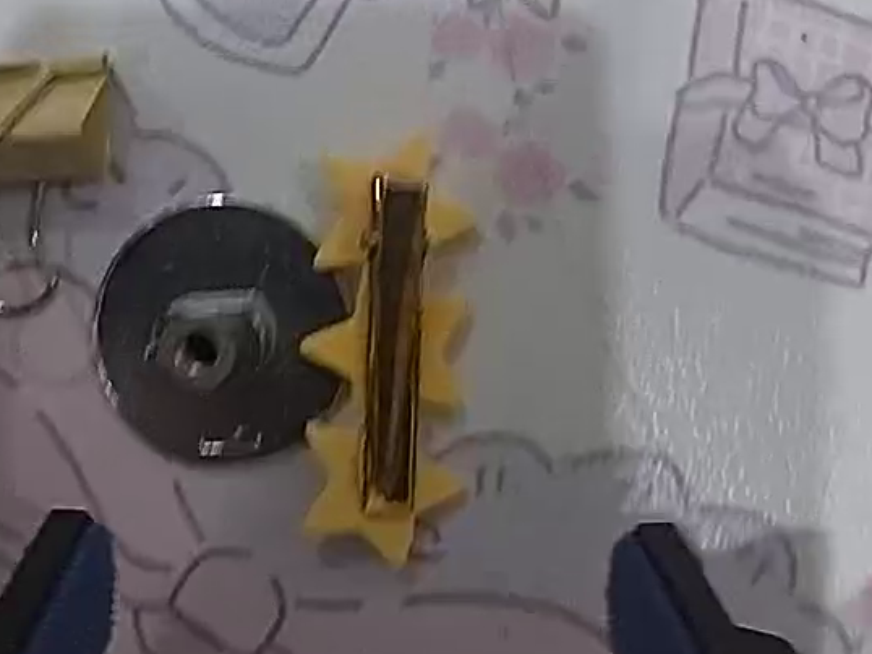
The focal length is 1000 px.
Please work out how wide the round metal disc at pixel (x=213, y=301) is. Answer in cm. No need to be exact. about 3 cm
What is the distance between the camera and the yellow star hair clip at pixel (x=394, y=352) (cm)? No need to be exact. about 13 cm
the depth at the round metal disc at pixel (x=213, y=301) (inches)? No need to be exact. about 6 in
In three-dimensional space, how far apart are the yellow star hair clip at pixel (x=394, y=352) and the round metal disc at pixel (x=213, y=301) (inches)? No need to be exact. about 1 in
